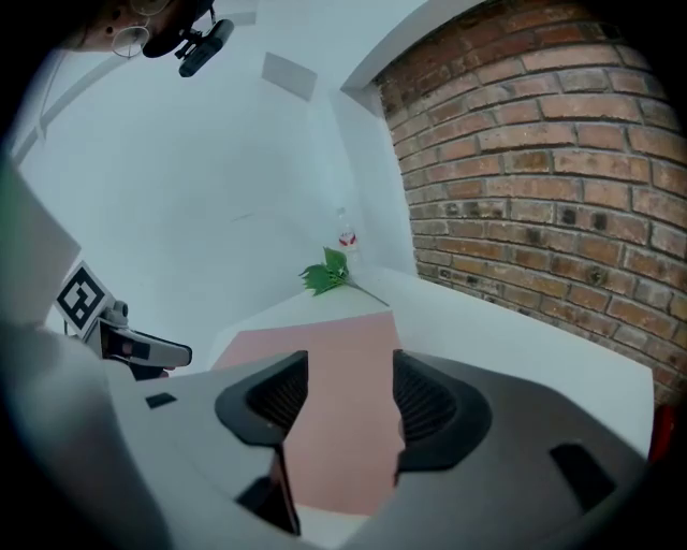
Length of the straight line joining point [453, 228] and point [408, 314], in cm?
35.8 cm.
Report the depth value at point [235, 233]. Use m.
0.510 m.
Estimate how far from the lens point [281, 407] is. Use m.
0.066 m.
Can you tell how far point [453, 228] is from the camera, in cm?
47.1 cm.
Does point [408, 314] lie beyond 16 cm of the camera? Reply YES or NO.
YES.
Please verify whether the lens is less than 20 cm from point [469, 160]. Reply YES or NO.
NO.
